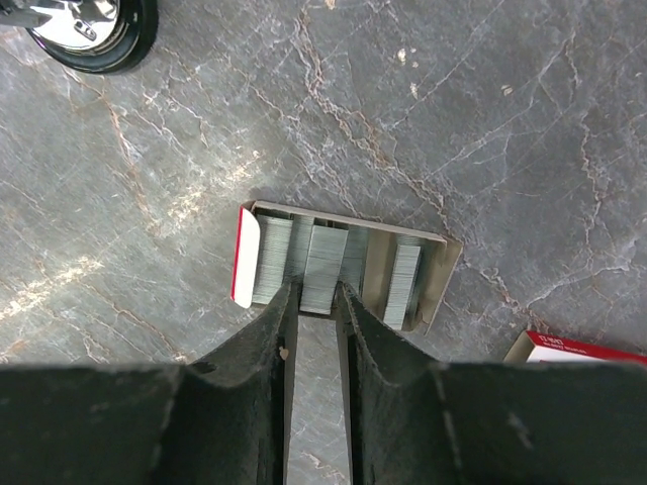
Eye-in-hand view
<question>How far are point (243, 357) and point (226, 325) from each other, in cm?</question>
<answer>8.6 cm</answer>
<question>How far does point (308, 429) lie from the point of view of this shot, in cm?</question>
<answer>19.3 cm</answer>
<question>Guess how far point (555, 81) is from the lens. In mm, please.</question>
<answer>120 mm</answer>
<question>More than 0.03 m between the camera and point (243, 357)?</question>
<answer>yes</answer>
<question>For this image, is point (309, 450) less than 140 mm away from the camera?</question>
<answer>no</answer>
